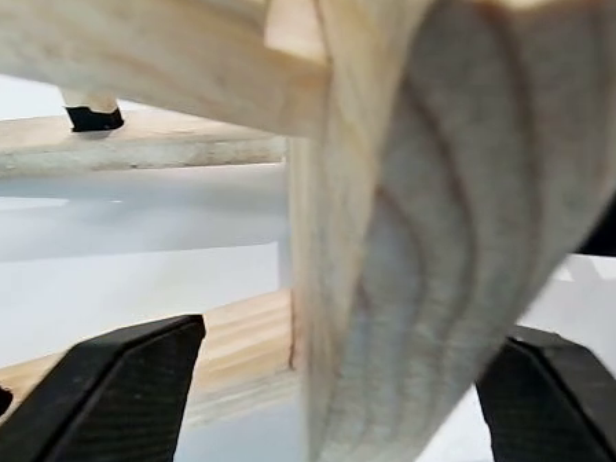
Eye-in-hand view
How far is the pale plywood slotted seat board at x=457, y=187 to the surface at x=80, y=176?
27.3 centimetres.
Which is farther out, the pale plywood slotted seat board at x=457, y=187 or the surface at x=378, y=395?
The surface at x=378, y=395.
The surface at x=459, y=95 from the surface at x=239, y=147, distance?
22.9 centimetres.
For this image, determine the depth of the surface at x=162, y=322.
8.7 centimetres.
